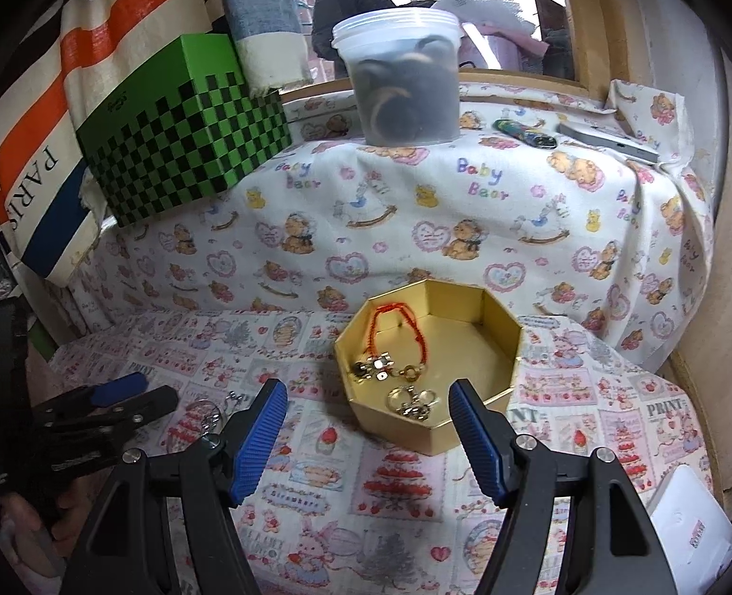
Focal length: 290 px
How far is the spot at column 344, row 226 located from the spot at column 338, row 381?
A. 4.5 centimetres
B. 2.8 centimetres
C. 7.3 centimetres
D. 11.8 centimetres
D.
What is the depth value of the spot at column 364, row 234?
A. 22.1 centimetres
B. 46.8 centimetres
A.
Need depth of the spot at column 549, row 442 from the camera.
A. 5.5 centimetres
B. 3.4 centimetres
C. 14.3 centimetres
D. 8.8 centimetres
C.
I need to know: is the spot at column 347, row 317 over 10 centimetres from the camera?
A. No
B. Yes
B.
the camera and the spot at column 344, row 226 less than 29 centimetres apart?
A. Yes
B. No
A.
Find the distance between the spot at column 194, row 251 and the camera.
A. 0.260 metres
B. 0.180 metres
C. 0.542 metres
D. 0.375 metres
A.
